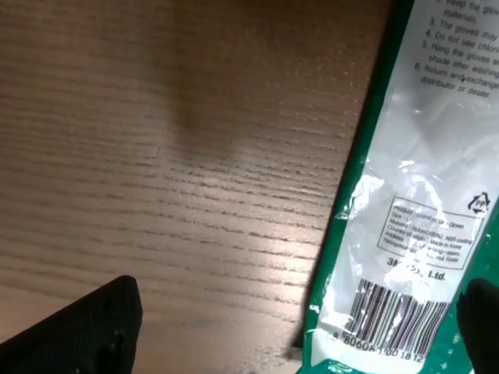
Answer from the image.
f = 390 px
Is the barcode further left than the gripper is? Reply YES or NO.
NO.
How far forward must the end effector still travel before its fingertips come level with the barcode?
Roughly 42 mm.
The barcode relative to the end effector axis, up/down, as seen from the wrist camera?
56 mm down.
